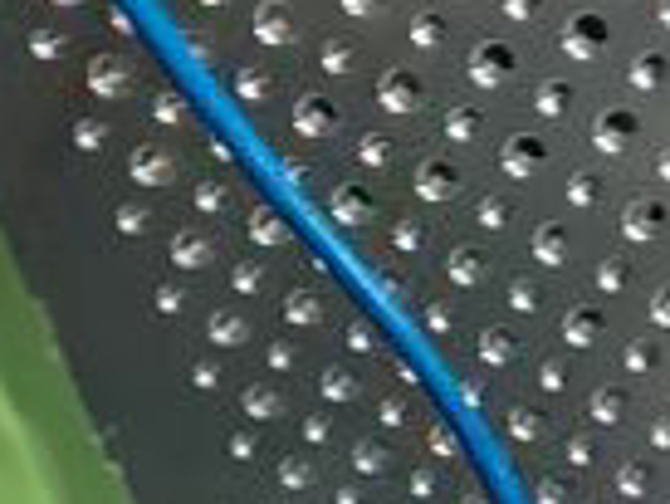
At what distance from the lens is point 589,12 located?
0.289 m

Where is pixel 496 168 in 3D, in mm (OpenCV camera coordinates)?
(33, -17, 308)

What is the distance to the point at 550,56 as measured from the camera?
0.968ft

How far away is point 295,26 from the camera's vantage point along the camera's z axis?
0.313m

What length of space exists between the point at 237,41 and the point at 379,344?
72 mm

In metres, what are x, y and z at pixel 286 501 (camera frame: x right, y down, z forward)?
(-0.012, 0.060, 0.359)

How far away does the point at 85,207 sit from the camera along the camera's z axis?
0.342m

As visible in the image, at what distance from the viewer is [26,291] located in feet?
1.169

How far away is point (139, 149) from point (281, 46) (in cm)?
4.2

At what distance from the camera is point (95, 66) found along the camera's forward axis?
32.7cm

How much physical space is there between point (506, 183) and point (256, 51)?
0.057 m

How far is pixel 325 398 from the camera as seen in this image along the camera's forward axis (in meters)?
0.344

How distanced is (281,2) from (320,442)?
0.103 meters

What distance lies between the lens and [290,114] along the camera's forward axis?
317 millimetres

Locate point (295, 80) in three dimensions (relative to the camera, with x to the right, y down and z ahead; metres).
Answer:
(-0.008, -0.035, 0.314)

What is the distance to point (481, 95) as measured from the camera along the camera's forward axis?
0.993 ft

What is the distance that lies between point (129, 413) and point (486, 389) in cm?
8.9
